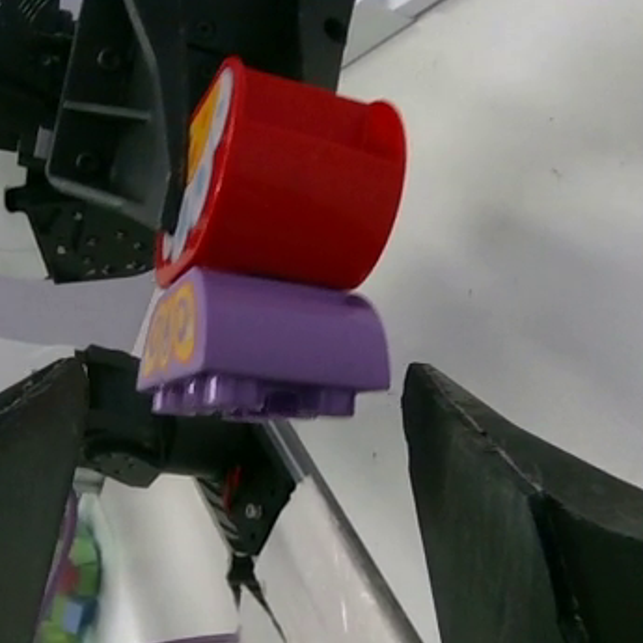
fingertips → the purple lego at pixel x=239, y=345 = 36 mm.
